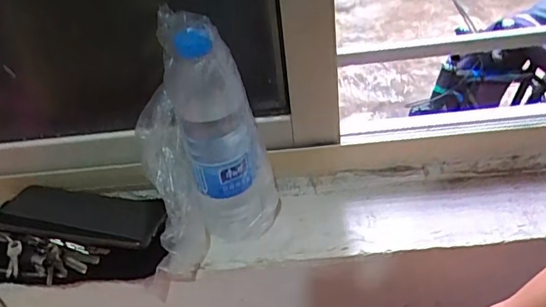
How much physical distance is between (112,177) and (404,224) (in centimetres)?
32.7

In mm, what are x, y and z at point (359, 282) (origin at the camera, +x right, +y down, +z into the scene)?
(90, 134, 516)

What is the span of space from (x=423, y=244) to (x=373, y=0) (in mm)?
2341

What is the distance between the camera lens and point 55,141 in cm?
54.8

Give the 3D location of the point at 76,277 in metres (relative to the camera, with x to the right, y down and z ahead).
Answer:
(-0.196, 0.124, 0.495)

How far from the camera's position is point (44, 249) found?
50.8 centimetres

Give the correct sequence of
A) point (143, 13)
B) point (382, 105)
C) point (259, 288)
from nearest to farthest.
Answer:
point (143, 13), point (259, 288), point (382, 105)

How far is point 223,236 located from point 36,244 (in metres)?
0.19

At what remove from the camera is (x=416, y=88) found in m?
2.41

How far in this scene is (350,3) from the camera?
2.63 metres

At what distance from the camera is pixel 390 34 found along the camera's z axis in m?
2.68

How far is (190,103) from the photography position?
1.598 feet

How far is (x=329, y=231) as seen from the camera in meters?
0.52

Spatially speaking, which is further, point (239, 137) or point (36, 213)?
point (36, 213)

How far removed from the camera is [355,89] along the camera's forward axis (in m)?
2.55

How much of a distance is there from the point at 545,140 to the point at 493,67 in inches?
38.62

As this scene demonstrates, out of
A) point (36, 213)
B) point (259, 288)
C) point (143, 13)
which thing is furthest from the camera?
point (36, 213)

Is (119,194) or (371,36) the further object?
(371,36)

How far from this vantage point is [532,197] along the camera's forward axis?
524mm

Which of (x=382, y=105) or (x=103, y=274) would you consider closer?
(x=103, y=274)

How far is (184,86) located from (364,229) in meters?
0.23

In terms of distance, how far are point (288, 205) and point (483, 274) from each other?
215 mm

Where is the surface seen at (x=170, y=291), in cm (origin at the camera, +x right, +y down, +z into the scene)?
(-10.7, 14.5, 51.9)
